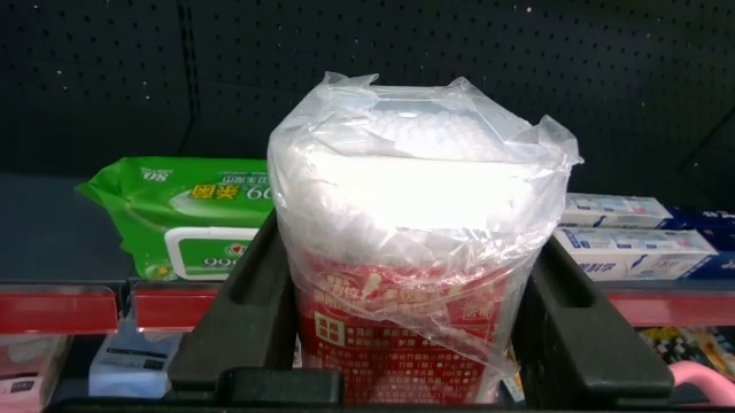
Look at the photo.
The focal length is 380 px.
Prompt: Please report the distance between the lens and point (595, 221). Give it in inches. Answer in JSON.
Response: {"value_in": 16.2}

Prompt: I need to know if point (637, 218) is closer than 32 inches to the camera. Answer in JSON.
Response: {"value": true}

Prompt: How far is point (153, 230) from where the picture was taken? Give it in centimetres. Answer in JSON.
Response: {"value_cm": 24.3}

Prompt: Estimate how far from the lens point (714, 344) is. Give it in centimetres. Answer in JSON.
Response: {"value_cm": 89.2}

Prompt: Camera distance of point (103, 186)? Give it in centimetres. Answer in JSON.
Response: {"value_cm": 24.0}

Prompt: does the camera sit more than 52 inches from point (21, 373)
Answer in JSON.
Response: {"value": false}

